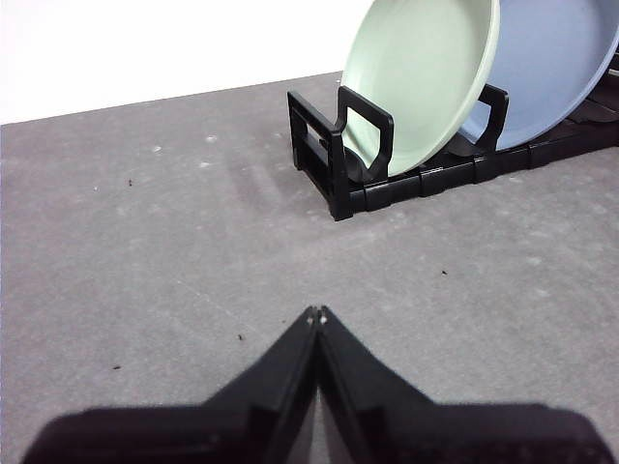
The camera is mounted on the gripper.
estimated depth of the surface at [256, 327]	28 centimeters
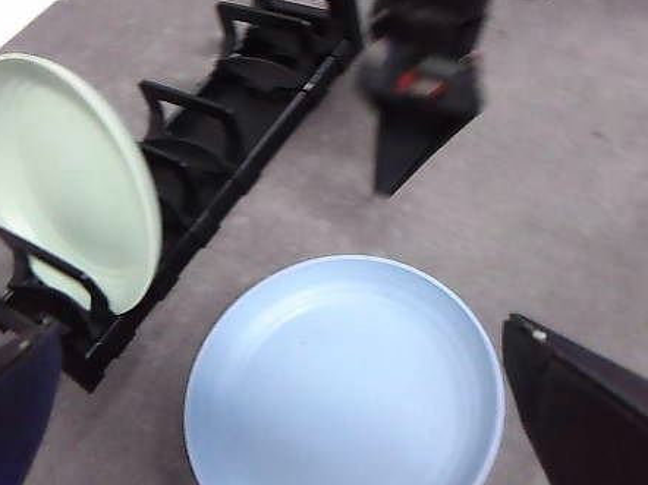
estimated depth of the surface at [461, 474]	40 centimeters
